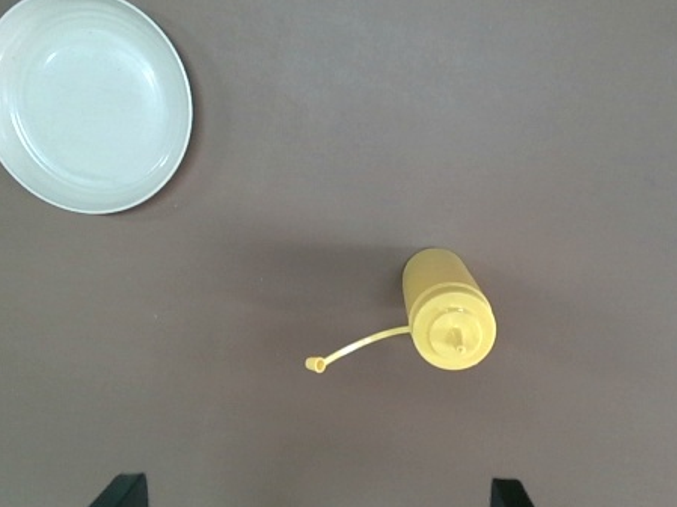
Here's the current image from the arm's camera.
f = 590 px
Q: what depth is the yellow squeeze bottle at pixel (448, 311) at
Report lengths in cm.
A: 42.2 cm from the camera.
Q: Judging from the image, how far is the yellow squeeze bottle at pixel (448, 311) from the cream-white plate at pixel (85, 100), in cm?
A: About 39.8 cm.
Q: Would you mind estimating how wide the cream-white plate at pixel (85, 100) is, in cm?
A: Around 20.2 cm across.
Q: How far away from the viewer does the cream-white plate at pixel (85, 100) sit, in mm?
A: Around 548 mm.
